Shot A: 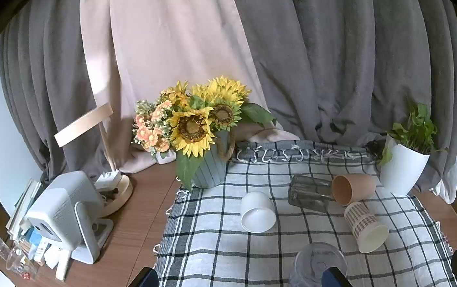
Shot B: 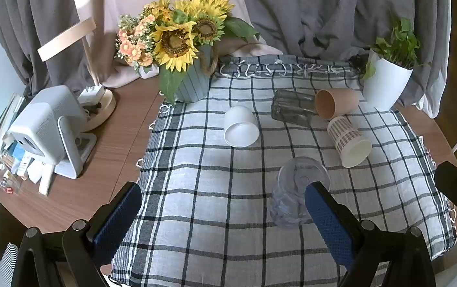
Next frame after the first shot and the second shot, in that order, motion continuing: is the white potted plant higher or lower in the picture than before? higher
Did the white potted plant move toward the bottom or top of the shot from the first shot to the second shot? top
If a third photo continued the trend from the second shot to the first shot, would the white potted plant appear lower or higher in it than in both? lower
